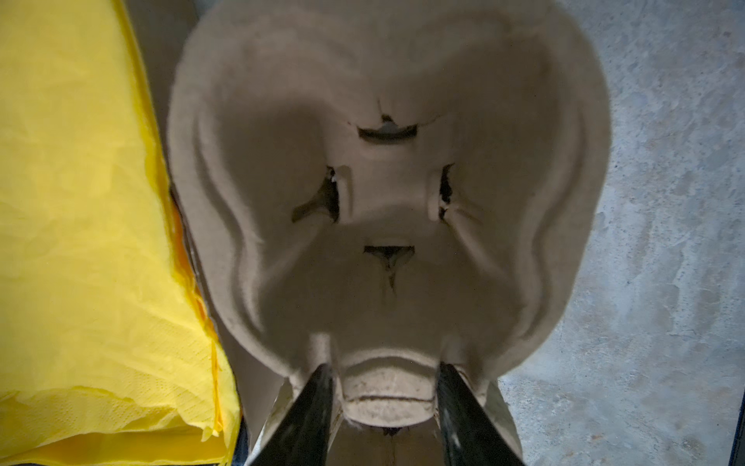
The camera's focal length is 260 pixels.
Q: Depth of the yellow sheet at column 117, row 389 from the viewer? A rough figure will do.
A: about 14 cm
Q: distance left right from fingers to the yellow sheet at column 117, row 389? A rough figure will do.
A: left by 14 cm
